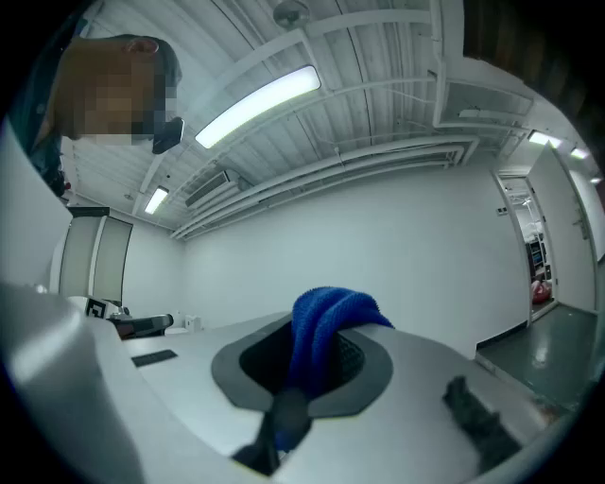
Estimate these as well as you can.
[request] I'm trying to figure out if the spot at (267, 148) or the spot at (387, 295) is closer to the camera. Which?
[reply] spot at (387, 295)
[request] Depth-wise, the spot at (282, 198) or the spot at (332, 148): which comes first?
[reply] spot at (332, 148)
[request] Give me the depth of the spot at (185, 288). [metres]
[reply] 3.02
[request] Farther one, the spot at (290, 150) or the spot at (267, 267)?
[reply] spot at (267, 267)
